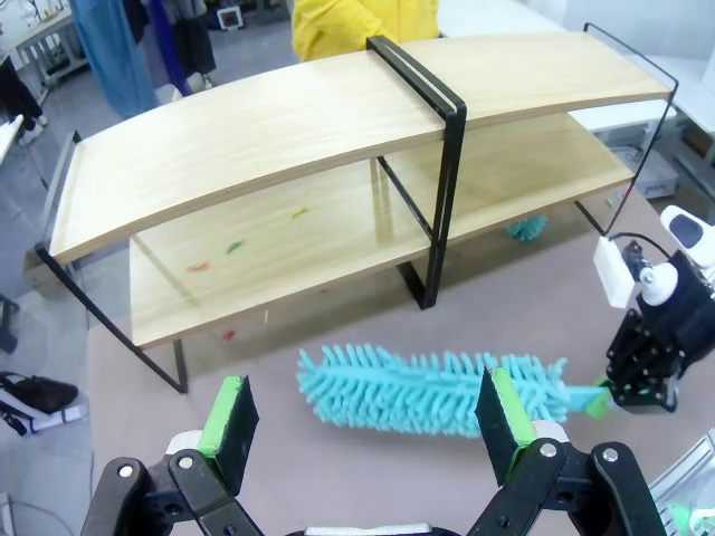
From the lens, the surface at (70,251) is about 30.8 centimetres away.
Of the two, the surface at (212,25) and the surface at (160,50), the farther is the surface at (212,25).
Relative to the camera, the surface at (498,22) is deeper than the surface at (562,91) by 90.3 centimetres.
Going straight from the surface at (160,50) to the surface at (70,251) covers 240.8 centimetres.
The distance from the camera to the surface at (655,255) is 66.9 centimetres.
